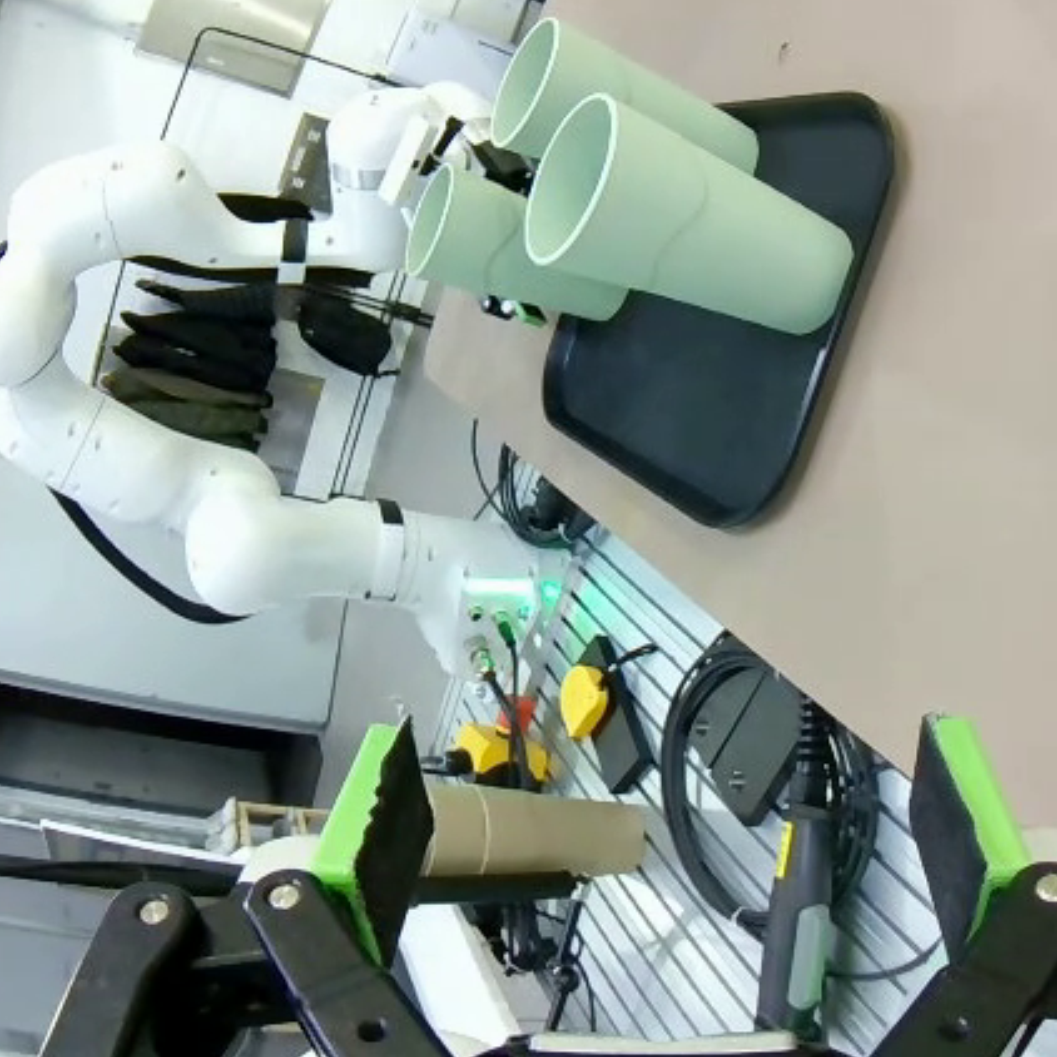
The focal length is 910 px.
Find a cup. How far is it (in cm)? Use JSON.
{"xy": [637, 209], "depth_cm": 39.1}
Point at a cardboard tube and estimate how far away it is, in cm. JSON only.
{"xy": [494, 830], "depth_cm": 69.0}
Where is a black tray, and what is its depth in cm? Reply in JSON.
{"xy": [695, 399], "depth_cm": 57.4}
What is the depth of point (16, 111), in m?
3.204
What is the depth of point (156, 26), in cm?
336.6
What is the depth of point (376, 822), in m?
0.113
